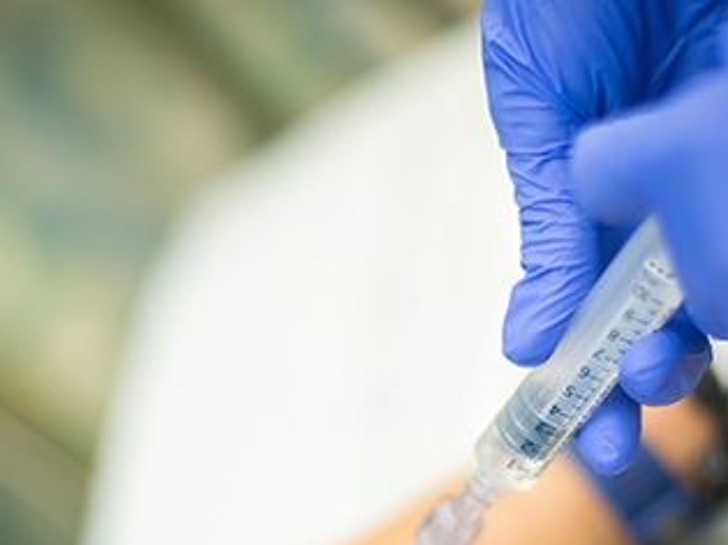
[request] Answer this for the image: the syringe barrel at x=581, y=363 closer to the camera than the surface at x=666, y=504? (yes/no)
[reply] Yes.
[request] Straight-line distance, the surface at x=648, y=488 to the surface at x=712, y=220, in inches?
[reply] Straight line: 5.8 in.
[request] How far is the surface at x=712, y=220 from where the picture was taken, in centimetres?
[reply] Its depth is about 19.7 cm.
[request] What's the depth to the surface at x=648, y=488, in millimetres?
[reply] Looks like 332 mm.
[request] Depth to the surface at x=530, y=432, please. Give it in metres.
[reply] Somewhere near 0.240 m.
